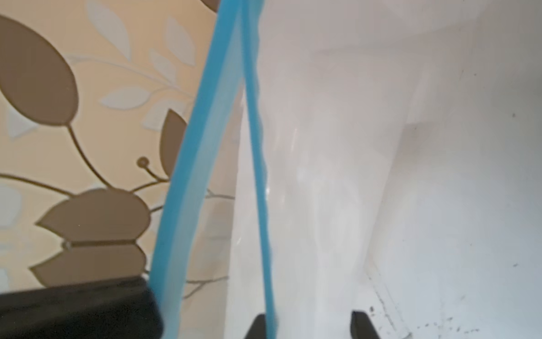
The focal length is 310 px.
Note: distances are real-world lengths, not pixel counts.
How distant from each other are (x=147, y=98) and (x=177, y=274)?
0.481m

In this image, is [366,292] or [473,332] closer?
[473,332]

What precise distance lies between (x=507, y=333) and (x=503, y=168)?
83mm

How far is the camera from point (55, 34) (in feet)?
1.557

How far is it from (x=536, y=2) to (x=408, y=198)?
13.3cm

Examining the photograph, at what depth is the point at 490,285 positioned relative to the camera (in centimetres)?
16.2

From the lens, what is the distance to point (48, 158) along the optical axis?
0.477 metres

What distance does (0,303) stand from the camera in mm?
79

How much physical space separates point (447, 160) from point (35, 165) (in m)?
0.517

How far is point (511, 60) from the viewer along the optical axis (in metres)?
0.157

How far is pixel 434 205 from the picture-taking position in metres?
0.196

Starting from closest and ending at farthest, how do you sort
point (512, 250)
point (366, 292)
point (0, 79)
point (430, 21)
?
point (512, 250), point (430, 21), point (366, 292), point (0, 79)

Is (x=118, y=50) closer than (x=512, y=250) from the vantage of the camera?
No

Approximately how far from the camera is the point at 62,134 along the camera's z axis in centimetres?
48.2

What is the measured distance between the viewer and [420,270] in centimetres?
20.3

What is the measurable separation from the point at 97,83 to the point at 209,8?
227mm

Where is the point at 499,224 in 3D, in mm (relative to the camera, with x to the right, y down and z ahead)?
(129, 29, 159)

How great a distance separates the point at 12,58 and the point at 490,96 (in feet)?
1.836

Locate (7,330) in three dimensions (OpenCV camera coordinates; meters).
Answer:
(-0.053, 0.031, 0.073)

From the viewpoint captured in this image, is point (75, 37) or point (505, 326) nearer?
point (505, 326)

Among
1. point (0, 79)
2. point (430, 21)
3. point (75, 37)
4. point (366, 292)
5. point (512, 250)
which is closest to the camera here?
point (512, 250)

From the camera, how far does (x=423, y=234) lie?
0.663 ft

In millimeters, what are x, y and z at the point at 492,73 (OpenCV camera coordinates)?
(132, -53, 166)
